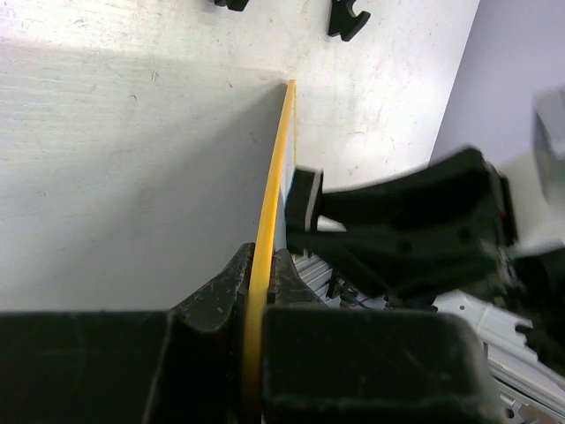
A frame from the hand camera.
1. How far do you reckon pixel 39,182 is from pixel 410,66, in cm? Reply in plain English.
From pixel 39,182 to pixel 410,66 it is 49.8 cm.
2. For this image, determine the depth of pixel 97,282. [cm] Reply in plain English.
Seen from the camera, pixel 97,282 lies at a depth of 24.7 cm.
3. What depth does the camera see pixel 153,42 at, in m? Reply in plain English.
Seen from the camera, pixel 153,42 lies at a depth of 0.216 m.
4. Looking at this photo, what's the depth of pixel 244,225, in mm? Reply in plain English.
In camera coordinates, pixel 244,225 has a depth of 350 mm.
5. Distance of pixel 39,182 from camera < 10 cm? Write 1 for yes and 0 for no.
0
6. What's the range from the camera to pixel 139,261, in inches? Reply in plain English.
Along the camera's viewing axis, pixel 139,261 is 10.6 in out.
